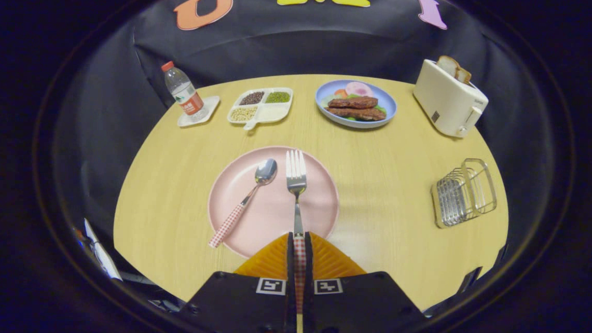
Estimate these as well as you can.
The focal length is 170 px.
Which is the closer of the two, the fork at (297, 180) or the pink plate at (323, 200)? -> The fork is closest.
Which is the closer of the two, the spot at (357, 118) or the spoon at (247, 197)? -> The spoon at (247, 197) is closest.
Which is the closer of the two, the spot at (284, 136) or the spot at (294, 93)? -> The spot at (284, 136) is closest.
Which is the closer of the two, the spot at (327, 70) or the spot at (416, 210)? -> The spot at (416, 210) is closest.
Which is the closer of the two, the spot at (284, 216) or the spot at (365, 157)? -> The spot at (284, 216) is closest.
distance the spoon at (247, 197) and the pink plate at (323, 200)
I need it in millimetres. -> 120 mm
